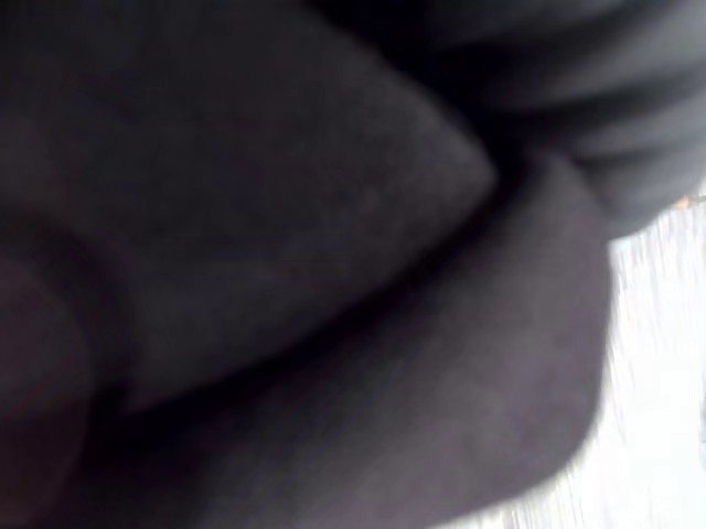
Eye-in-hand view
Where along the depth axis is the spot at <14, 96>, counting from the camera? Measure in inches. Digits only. 2.0
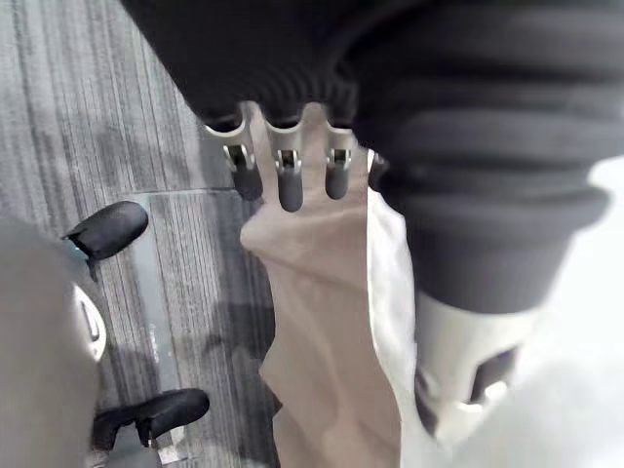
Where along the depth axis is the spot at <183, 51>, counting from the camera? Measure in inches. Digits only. 2.6
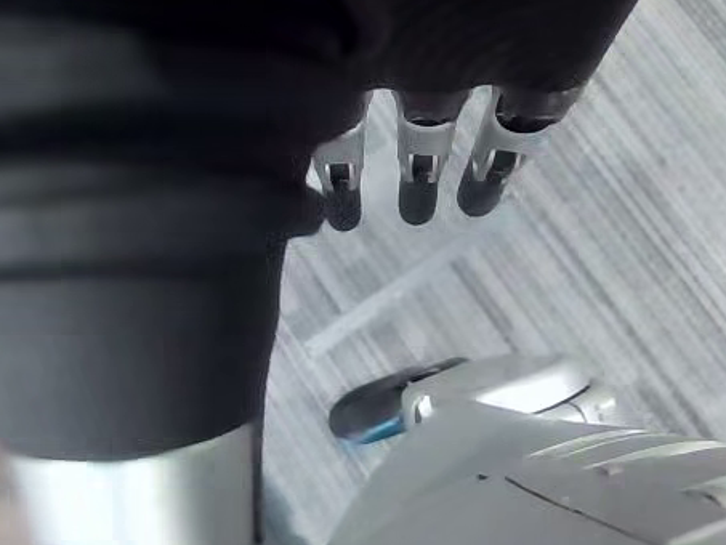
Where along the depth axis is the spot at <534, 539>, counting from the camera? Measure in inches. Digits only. 4.0
